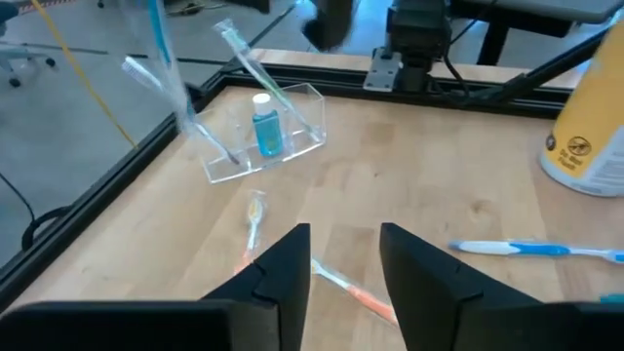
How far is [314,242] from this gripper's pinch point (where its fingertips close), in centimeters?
25.8

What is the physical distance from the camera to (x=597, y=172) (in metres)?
0.36

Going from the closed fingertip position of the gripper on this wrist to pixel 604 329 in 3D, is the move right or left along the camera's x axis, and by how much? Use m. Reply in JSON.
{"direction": "right", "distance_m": 0.023}

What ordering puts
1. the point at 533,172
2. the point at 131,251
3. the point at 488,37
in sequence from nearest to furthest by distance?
the point at 131,251 < the point at 533,172 < the point at 488,37

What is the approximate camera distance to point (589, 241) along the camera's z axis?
0.34 metres

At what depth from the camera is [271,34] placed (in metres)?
3.21

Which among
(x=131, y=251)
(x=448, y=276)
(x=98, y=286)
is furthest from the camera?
(x=131, y=251)

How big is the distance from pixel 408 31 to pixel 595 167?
0.997 ft

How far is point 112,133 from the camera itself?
2110 mm

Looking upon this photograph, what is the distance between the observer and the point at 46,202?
1.66 meters

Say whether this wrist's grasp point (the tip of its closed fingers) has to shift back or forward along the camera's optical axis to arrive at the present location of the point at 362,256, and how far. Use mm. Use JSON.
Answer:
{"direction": "forward", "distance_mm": 235}

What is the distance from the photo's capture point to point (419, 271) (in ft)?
0.24

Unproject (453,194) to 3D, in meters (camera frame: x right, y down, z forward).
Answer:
(0.177, 0.020, 0.400)

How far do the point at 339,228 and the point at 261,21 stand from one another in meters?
3.65

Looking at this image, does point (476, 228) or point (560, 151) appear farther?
point (560, 151)

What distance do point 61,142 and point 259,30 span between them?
6.997ft

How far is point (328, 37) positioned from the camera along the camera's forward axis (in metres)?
0.20

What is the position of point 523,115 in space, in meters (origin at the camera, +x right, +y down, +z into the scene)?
(0.339, -0.102, 0.508)

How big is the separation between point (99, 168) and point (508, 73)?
2063 mm

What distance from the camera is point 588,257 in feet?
1.07

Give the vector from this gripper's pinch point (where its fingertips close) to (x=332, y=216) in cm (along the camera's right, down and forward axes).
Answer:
(1.3, 2.8, 27.8)

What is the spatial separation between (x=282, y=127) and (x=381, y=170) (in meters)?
0.15

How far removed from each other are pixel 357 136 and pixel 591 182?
0.988ft

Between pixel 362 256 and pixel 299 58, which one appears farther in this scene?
pixel 299 58

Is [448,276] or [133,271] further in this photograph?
[133,271]

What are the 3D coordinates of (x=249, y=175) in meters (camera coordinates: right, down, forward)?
(-0.092, -0.004, 0.448)

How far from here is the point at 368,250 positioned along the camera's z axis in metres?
0.35
